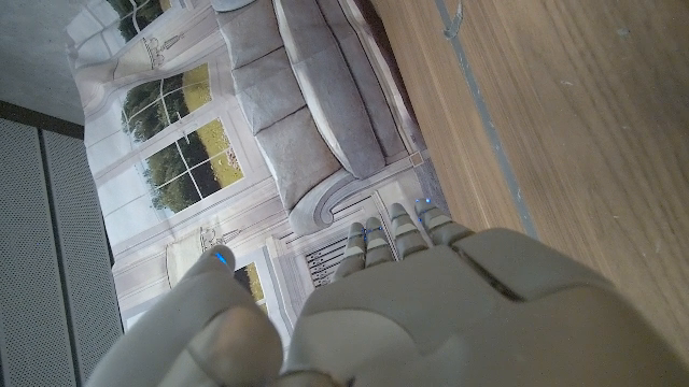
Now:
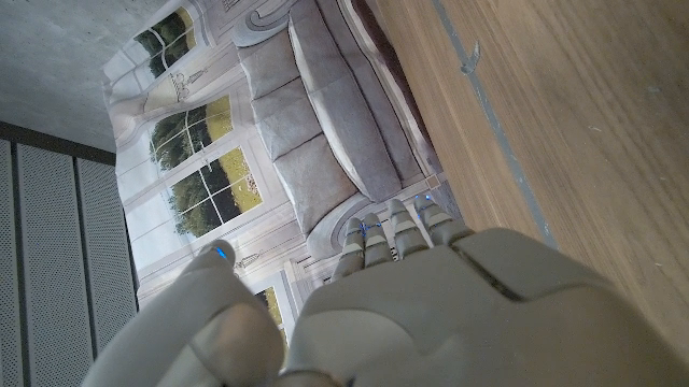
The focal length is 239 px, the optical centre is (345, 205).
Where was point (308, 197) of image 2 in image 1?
[291, 172]
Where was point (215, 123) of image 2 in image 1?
[193, 92]
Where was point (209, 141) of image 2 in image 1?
[186, 111]
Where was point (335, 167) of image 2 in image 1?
[319, 142]
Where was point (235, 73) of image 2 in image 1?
[214, 40]
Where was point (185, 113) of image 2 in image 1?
[160, 81]
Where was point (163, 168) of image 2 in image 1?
[136, 139]
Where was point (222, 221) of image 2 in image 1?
[201, 197]
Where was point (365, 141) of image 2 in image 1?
[350, 116]
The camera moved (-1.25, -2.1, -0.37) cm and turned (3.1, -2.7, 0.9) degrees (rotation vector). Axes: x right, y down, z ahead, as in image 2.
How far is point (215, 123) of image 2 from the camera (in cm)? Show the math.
Same point in image 1: (193, 92)
Lens distortion: small, but non-square pixels can throw off triangulation
Depth ≈ 63.1 cm
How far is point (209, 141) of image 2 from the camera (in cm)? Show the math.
Same point in image 1: (186, 111)
Lens distortion: small, but non-square pixels can throw off triangulation
Depth ≈ 62.5 cm
